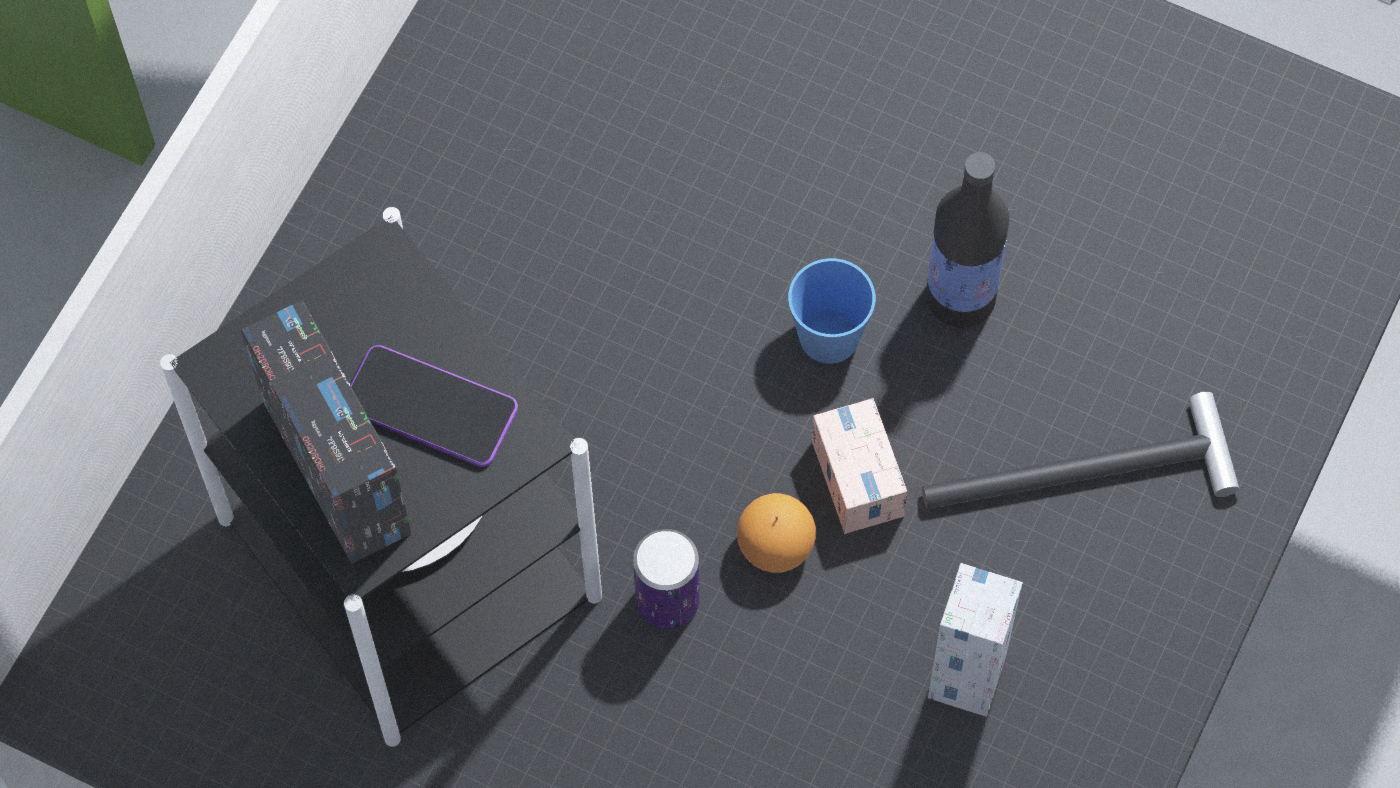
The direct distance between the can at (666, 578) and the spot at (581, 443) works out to 29 cm.
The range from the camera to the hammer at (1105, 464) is 353 cm.
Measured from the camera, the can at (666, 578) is 338 cm away.
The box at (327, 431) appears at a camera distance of 297 cm.
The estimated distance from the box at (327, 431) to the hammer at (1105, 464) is 94 cm.
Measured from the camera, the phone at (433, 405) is 314 cm away.
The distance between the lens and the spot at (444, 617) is 328 cm.
